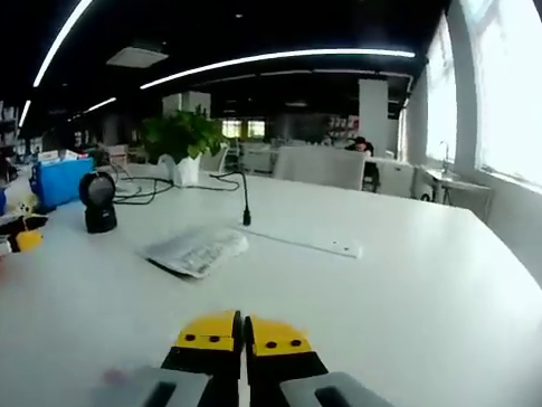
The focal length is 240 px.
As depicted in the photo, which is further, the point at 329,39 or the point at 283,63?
the point at 283,63

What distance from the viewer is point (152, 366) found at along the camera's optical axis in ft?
0.545

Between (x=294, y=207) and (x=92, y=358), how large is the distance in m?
0.619

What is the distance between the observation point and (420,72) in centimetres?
348.3

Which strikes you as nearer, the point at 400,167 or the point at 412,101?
the point at 400,167

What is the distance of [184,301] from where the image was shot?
0.897ft

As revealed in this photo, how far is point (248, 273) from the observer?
0.353 m

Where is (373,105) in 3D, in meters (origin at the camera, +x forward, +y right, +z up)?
(4.425, 2.230, 2.063)

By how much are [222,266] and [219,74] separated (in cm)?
534.4

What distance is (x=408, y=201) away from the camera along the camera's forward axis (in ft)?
2.707

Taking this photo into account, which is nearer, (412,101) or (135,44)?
(135,44)

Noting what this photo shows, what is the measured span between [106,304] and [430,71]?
442.9 centimetres

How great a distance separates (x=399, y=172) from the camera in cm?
257.1

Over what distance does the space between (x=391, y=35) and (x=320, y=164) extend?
318.9cm

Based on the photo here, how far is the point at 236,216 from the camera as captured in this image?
599mm

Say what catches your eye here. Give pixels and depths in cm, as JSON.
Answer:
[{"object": "black scanner", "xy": [96, 198], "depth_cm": 41.7}, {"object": "sheet goods", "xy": [198, 251], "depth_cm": 37.6}, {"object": "blue box", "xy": [62, 178], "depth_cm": 55.8}]

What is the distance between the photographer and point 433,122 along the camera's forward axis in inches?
112.84

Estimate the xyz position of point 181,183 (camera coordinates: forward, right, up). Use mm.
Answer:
(930, -369, 81)
